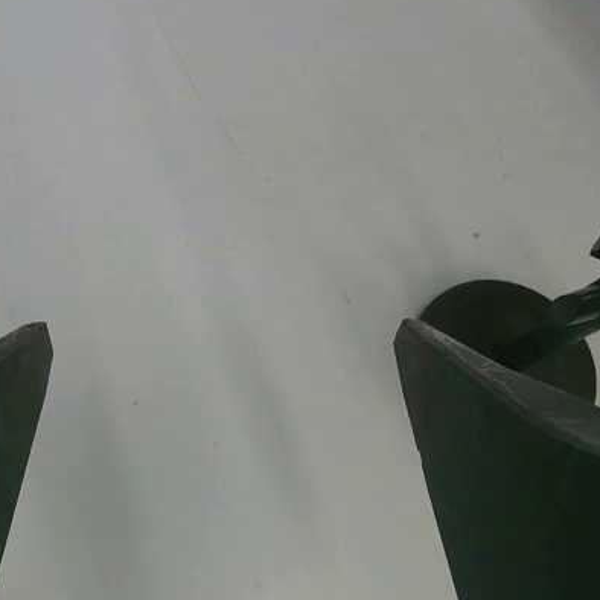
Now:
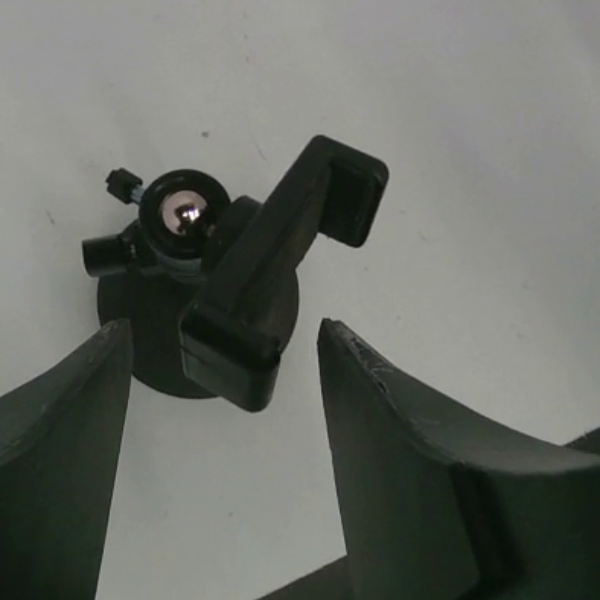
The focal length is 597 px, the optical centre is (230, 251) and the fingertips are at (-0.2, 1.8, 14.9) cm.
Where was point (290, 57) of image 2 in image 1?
[542, 174]
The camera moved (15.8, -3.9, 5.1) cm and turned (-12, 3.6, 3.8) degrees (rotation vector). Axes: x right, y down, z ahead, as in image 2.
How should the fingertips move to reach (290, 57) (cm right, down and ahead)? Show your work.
Same point in image 1: (542, 174)
Lens distortion: small
With the camera's turn undone = (542, 174) rotated by (12, -3.6, -3.8) degrees = (501, 26)
Parallax in x = 501 - 290 = 211 px
Pixels from centre = 501 - 230 = 271 px
Depth = (focal length * move right - pixels from centre * move ahead) / parallax = (597 * 15.8 - 271 * 5.1) / 211 = (9432.6 - 1382.1) / 211 = 8050.5 / 211 = 38.2 cm
Right of the camera = (x - centre x) * depth / focal length = (290 - 230) * 38.2 / 597 = 3.8 cm
Down from the camera = (y - centre y) * depth / focal length = (57 - 251) * 38.2 / 597 = -12.4 cm
Offset = (right, down, depth) - fingertips = (3.8, -12.4, 38.2) - (-0.2, 1.8, 14.9) = (4.0, -14.2, 23.3) cm
Between the fingers? no
